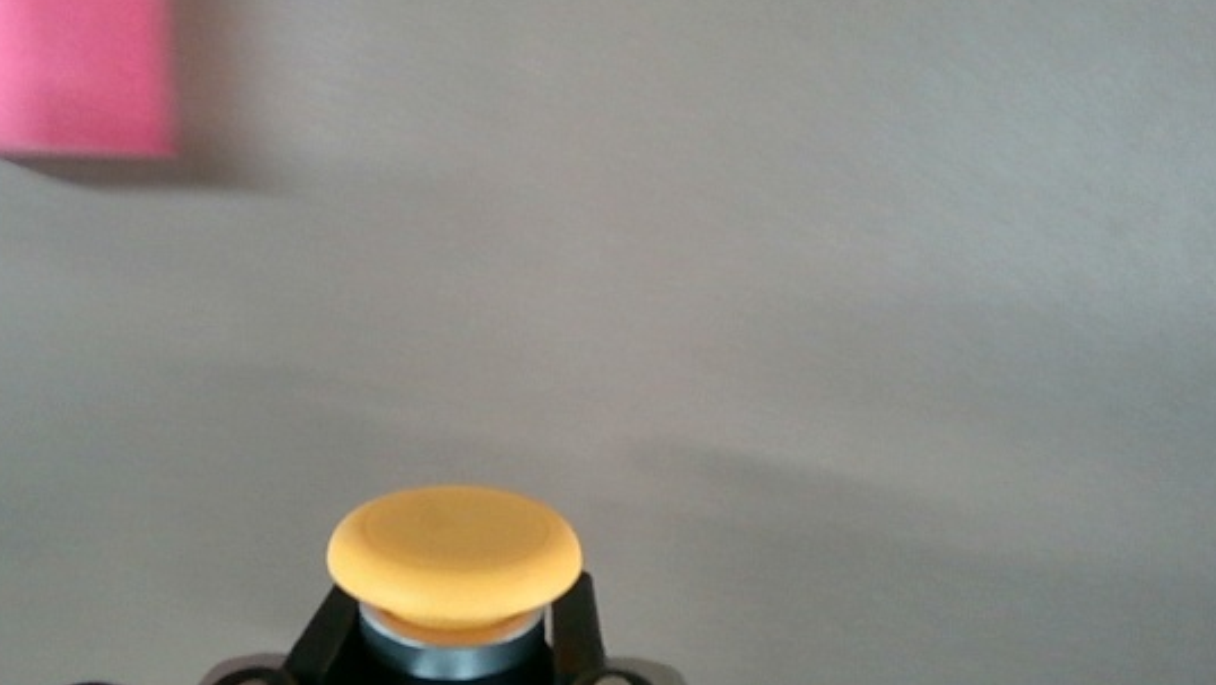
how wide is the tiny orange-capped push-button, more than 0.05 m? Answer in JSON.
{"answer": false}
